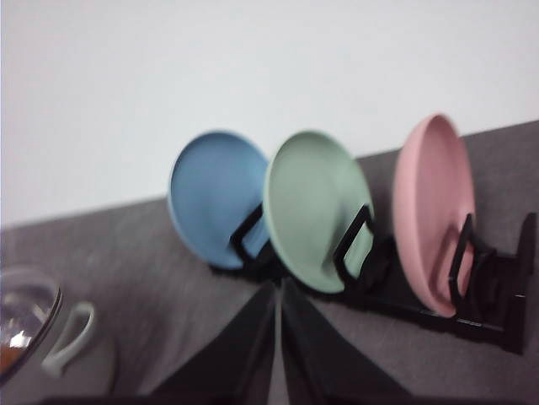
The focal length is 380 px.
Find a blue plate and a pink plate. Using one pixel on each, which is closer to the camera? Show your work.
Blue plate: at (216, 186), depth ≈ 55.7 cm
Pink plate: at (433, 187), depth ≈ 40.4 cm
Compare the depths: 40.4 < 55.7
Answer: pink plate
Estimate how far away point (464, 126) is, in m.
0.702
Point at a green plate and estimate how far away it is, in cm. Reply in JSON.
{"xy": [315, 186], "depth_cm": 49.0}
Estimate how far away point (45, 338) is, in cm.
36.5
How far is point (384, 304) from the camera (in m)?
0.424
